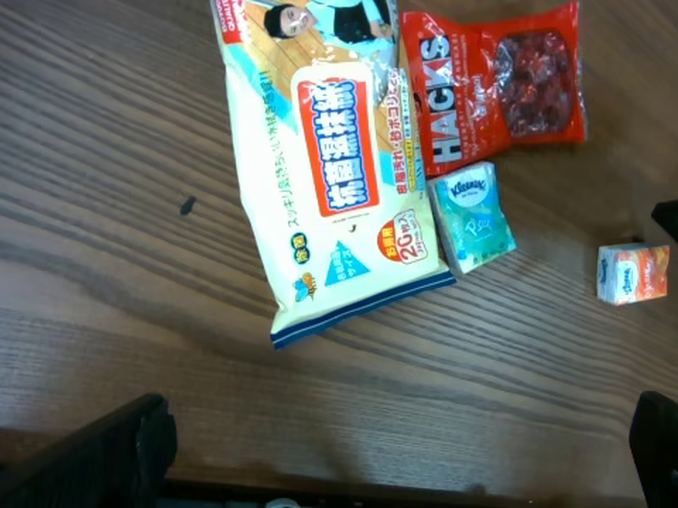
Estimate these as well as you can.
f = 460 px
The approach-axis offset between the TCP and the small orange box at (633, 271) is 30.9cm.
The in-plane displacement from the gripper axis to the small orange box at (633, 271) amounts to 21.6cm right and 13.1cm down.
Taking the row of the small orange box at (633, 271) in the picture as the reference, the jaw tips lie below it.
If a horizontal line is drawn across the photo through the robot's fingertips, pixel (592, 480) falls below it.
